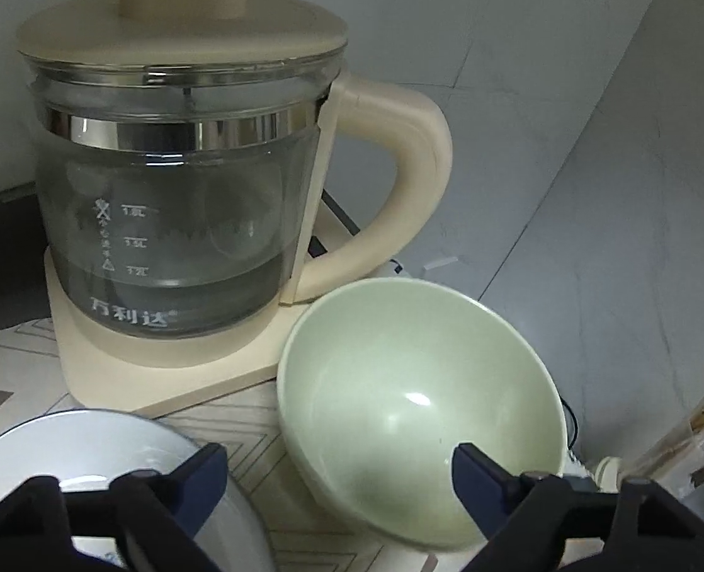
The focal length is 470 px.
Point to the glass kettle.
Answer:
[179, 172]

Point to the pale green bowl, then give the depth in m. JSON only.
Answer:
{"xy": [421, 408], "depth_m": 0.283}

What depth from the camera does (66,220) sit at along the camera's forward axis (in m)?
0.177

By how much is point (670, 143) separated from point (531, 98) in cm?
27.1

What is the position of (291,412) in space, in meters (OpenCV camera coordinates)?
(-0.027, 0.056, 0.201)

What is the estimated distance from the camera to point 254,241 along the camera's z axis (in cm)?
21.1

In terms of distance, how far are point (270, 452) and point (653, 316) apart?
754mm

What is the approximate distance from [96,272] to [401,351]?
0.573 ft

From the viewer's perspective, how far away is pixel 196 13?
163 millimetres

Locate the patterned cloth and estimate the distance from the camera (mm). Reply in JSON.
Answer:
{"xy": [254, 443], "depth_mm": 249}

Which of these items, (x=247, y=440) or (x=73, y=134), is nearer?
(x=73, y=134)

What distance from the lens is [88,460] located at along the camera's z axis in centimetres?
19.7

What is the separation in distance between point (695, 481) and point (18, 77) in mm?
874

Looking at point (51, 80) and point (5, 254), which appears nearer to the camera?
point (51, 80)

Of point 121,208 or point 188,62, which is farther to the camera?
point 121,208

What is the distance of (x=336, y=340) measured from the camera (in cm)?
25.2

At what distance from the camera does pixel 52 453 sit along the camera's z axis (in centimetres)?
18.9

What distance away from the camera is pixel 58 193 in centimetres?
17.0

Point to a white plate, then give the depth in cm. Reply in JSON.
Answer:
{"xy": [97, 474], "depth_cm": 19.7}

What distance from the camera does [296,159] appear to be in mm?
198

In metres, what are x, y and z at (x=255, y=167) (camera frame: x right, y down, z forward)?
(-0.038, -0.049, 0.184)
